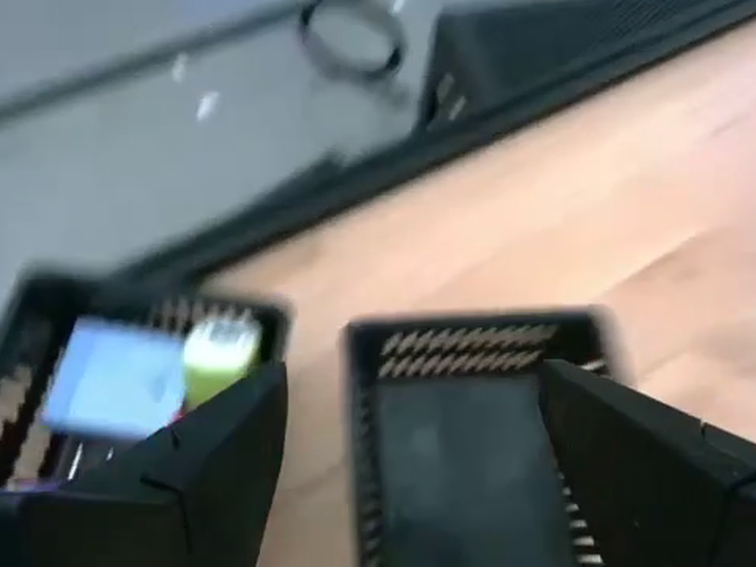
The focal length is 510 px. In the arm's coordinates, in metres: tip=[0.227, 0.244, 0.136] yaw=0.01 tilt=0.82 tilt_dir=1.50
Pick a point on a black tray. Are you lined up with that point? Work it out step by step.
Black tray: at (57, 298)
Where the gripper would land if it went straight down: (361, 467)
Gap right in the picture ≈ -0.129 m
Gap up in the picture ≈ 0.058 m
Picture right, in the arm's axes = (cos(yaw), sin(yaw)) = (cos(0.01), sin(0.01)) = (1.000, 0.010)
Picture up, in the arm's axes = (-sin(yaw), cos(yaw)) = (-0.010, 1.000)
Move = gap right × picture right + gap up × picture up = -0.129 × (1.000, 0.010) + 0.058 × (-0.010, 1.000) = (-0.130, 0.057) m
Target = tip + move = (0.227, 0.244) + (-0.130, 0.057) = (0.097, 0.301) m
Length of the move = √((-0.130)² + 0.057²) = 0.142 m
Lined up (within 0.02 m)? 0.142 ≥ 0.02, so no
